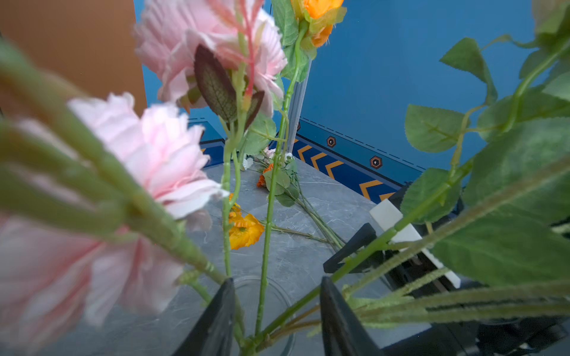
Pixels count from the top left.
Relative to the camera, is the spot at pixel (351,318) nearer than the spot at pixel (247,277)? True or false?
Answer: True
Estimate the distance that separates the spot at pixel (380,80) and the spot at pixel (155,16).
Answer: 0.75 meters
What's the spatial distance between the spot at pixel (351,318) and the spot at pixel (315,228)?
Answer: 0.49 meters
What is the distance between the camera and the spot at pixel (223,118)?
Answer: 0.10 meters
